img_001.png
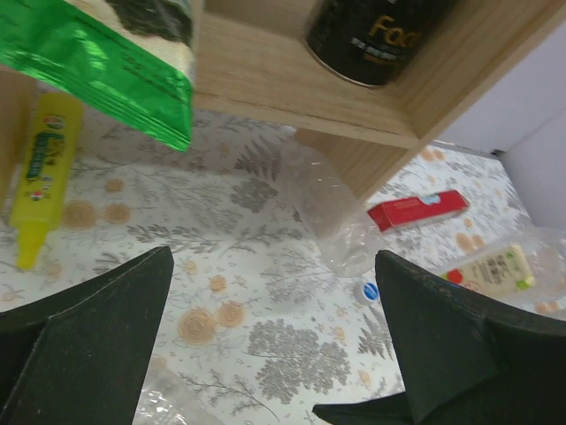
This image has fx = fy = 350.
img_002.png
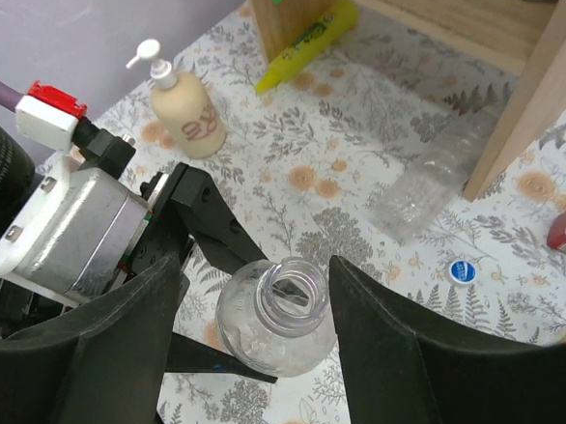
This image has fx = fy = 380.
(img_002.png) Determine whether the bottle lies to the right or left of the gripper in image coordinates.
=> left
